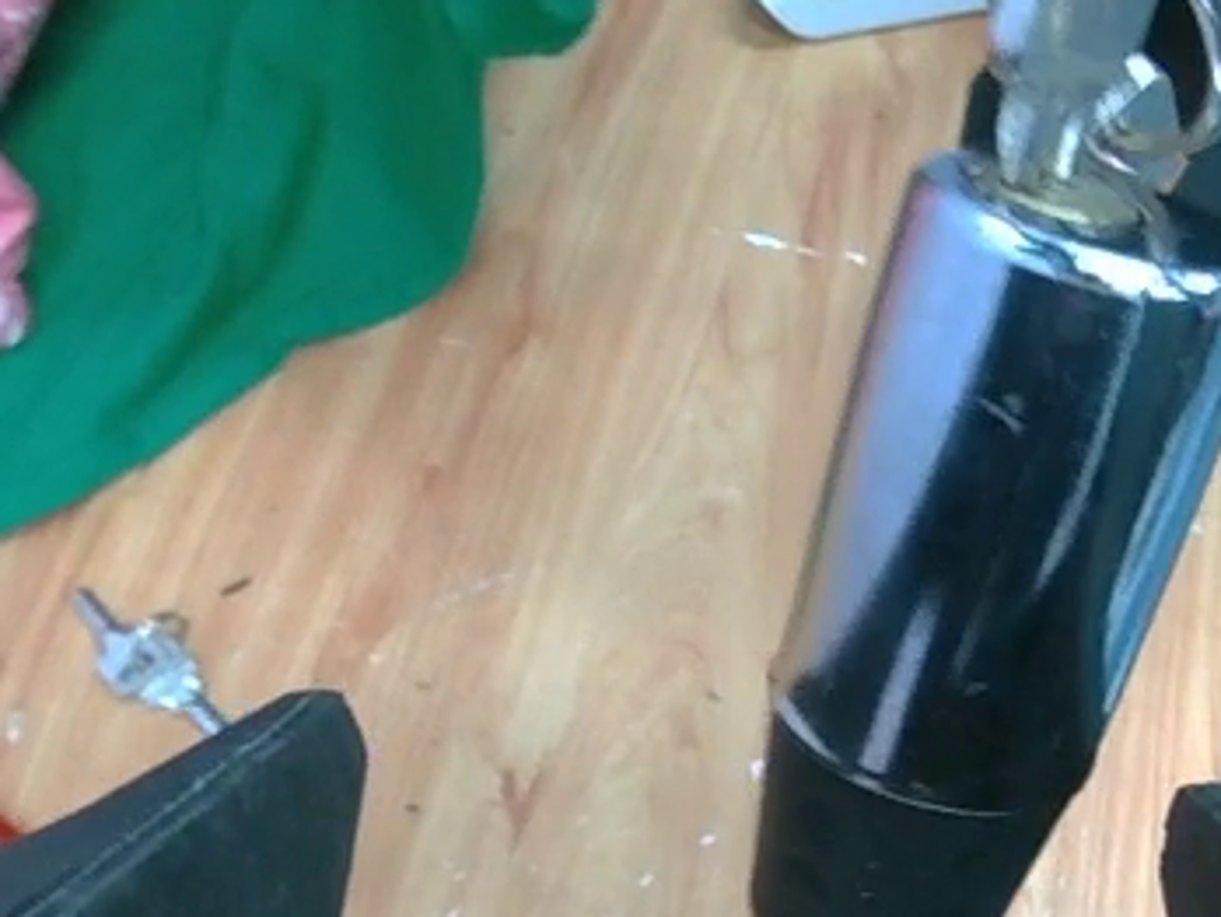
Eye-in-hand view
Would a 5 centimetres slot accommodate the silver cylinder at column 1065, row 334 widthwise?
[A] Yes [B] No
[A]
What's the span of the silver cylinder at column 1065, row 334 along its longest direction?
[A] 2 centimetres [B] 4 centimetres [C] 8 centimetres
[B]
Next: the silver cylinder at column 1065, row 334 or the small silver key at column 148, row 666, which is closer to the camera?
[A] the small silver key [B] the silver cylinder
[B]
